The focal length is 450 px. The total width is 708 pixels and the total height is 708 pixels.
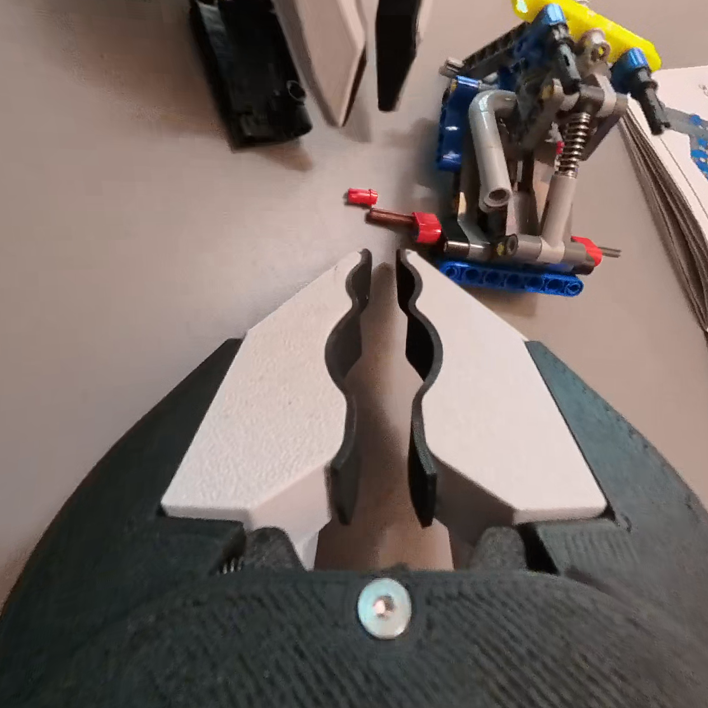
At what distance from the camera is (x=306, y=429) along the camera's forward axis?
3.07 inches

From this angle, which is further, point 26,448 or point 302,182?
point 302,182

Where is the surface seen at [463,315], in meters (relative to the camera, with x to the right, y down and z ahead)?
(0.025, -0.009, 0.100)

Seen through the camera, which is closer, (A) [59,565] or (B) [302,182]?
(A) [59,565]

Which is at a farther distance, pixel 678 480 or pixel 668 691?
pixel 678 480

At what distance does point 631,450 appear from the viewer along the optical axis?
0.07 meters

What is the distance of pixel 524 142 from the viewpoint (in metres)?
0.13

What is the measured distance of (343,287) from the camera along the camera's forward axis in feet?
0.36

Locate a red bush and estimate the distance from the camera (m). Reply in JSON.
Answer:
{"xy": [428, 228], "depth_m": 0.147}

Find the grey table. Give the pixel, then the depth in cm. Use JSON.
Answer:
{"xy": [50, 221], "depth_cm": 12.4}

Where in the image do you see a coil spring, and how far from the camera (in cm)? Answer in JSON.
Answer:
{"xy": [576, 137], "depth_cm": 11.9}

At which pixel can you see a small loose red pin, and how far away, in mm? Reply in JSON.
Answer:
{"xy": [361, 196], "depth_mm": 150}

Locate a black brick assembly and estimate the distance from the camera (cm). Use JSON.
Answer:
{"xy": [248, 68], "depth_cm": 13.8}

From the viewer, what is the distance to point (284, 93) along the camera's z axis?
140mm

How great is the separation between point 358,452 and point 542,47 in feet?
0.43

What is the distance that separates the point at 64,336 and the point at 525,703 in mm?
126

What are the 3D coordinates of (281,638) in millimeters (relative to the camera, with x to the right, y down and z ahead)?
(-7, 29, 52)

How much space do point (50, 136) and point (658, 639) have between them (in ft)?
0.55

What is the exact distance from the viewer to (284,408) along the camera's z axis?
0.08 metres

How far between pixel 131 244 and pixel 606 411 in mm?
127

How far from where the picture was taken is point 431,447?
7.4cm

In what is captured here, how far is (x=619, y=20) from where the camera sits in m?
0.21
